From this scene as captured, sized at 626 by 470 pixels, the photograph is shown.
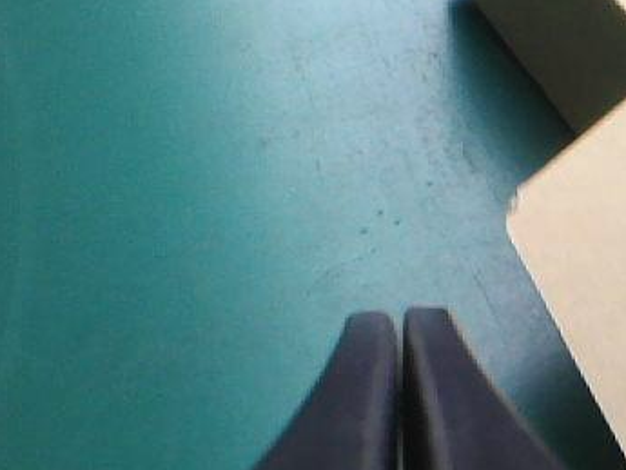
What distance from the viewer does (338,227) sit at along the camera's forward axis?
42.0 centimetres

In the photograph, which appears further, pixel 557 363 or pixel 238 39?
pixel 238 39

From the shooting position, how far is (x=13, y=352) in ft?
1.328

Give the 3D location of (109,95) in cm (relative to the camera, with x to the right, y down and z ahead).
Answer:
(-10.8, -7.5, 48.6)

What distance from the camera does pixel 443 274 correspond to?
1.308 ft

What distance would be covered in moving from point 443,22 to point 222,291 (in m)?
0.198

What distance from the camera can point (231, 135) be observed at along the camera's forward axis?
0.460 m

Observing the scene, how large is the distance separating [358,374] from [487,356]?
287mm

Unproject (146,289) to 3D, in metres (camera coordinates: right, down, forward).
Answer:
(-0.074, 0.024, 0.415)

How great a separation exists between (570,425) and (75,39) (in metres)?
0.339

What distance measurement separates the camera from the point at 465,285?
0.395 meters

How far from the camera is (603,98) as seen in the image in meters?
0.389

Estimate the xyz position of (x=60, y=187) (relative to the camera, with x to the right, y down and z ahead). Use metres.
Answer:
(-0.123, -0.024, 0.454)

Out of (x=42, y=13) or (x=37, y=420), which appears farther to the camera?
(x=42, y=13)

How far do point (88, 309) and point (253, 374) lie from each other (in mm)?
83

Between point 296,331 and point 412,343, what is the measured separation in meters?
0.290

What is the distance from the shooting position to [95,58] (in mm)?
503

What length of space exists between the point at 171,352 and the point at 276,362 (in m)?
0.046

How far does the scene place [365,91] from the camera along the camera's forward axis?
46.6cm

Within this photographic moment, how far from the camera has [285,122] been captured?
0.461 m
